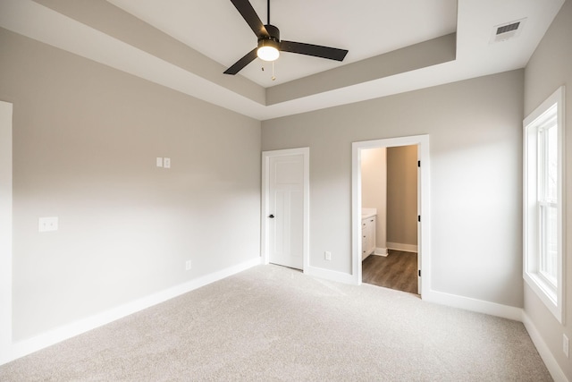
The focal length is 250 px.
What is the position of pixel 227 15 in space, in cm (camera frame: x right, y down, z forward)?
(-52, -157, 225)

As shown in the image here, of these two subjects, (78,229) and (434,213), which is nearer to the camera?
(78,229)

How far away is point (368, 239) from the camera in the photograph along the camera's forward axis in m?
4.86

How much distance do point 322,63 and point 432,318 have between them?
3112 mm

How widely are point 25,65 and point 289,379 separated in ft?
10.7

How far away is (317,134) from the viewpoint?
3967 millimetres

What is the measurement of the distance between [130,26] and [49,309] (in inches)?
102

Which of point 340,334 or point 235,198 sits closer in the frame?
point 340,334

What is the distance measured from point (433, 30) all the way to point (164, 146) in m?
3.15

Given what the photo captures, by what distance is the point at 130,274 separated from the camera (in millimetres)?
2791

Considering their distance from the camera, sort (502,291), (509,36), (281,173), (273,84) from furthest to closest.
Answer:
(281,173) > (273,84) > (502,291) > (509,36)

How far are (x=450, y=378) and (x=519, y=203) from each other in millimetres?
1914

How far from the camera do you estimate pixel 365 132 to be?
3537 mm

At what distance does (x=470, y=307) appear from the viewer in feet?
9.30

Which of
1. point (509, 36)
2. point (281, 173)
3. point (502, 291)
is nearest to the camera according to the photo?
point (509, 36)

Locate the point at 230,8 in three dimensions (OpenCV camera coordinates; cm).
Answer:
(-48, -157, 216)

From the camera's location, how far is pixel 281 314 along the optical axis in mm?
2768

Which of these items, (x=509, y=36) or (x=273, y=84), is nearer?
(x=509, y=36)

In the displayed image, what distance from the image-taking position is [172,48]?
2553 millimetres

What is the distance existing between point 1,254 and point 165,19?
2.37 meters

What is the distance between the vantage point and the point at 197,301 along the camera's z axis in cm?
307

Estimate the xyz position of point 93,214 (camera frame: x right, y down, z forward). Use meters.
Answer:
(-1.91, 0.23, 2.49)

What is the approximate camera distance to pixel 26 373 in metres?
1.88
